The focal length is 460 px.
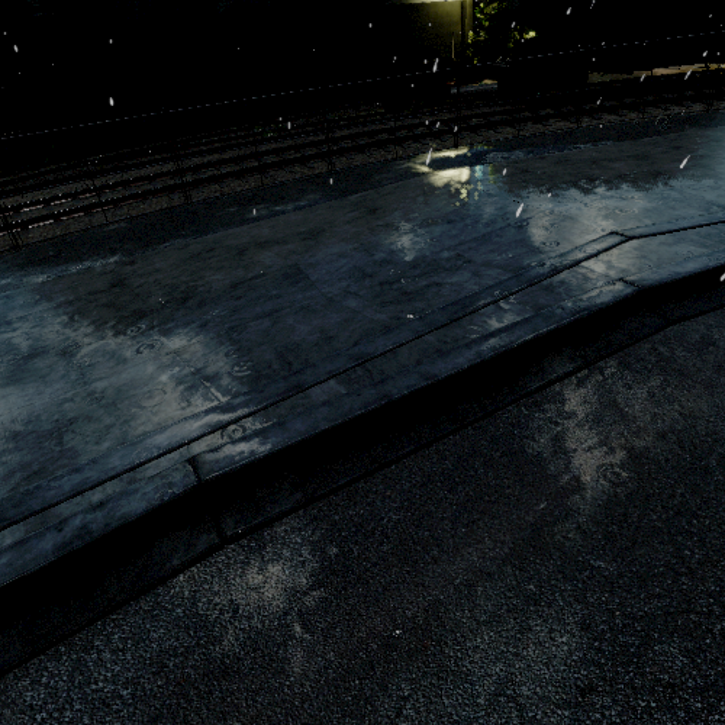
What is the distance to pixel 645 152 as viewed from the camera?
1029 cm

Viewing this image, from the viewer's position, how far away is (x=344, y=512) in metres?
3.56

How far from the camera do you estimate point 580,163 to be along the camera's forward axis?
10.1 meters

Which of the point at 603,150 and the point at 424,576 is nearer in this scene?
the point at 424,576

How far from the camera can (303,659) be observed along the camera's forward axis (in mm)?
2784

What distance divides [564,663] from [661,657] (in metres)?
0.50

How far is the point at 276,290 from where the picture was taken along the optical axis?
20.1 ft

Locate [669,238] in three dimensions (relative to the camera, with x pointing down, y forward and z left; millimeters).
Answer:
(-1712, 6476, -4150)

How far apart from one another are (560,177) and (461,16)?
1240 inches

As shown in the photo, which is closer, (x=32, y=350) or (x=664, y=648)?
(x=664, y=648)

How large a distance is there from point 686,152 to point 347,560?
11.3 metres

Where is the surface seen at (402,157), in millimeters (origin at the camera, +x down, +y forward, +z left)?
(-5875, 12862, -1120)

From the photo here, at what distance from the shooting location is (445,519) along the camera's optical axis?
3457 millimetres

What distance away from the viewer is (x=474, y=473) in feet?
12.4

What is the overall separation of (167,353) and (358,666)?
3.64 meters

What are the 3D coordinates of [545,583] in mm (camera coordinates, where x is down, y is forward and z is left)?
(1336, 3057, -1110)

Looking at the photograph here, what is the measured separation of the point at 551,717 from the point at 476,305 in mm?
3712

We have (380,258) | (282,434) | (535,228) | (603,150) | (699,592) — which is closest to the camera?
(699,592)

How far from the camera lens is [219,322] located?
18.2 feet

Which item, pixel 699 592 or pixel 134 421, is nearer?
pixel 699 592

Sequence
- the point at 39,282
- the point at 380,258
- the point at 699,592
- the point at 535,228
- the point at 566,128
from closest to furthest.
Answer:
the point at 699,592
the point at 380,258
the point at 535,228
the point at 39,282
the point at 566,128

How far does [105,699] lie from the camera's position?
105 inches

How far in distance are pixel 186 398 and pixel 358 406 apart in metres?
1.68
